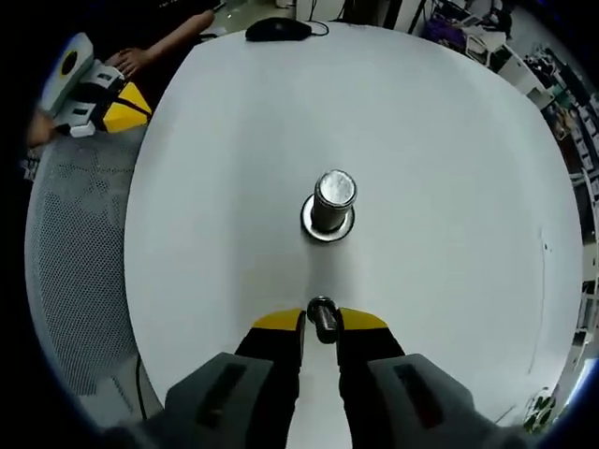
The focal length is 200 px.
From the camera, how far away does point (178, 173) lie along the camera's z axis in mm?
159

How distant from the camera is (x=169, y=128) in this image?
0.173 metres

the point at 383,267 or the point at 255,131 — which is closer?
the point at 383,267

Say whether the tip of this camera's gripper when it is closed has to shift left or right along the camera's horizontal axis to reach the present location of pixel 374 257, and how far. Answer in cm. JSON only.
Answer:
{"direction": "right", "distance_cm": 3.7}

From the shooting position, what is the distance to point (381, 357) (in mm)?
61

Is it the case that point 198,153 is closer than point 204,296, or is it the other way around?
point 204,296

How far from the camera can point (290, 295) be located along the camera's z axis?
0.137 metres

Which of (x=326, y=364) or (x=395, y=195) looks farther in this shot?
(x=395, y=195)

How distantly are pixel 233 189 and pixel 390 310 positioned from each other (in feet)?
0.522

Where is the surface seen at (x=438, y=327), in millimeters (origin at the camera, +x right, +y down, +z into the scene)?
(112, 91, 128)

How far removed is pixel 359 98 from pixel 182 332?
0.948 ft

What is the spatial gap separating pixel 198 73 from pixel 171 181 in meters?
0.194

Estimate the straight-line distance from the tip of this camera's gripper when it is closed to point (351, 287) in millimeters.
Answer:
23

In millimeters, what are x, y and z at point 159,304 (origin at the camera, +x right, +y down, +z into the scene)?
(-139, 75, 132)

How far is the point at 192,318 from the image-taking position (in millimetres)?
130

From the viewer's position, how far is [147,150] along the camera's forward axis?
16.8 cm

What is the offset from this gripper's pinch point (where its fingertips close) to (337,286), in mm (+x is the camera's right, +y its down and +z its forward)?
(8, -9, 10)

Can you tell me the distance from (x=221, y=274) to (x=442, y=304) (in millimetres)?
186

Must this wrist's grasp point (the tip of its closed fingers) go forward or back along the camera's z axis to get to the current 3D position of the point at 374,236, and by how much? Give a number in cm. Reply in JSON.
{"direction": "forward", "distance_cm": 1.8}

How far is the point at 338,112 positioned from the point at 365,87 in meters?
0.061

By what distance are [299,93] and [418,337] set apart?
0.262m

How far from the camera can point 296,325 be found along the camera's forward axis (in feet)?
0.271

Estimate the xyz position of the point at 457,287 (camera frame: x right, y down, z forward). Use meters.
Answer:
(0.132, 0.058, 0.135)

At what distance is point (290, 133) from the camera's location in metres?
0.166

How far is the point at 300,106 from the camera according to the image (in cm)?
17.4
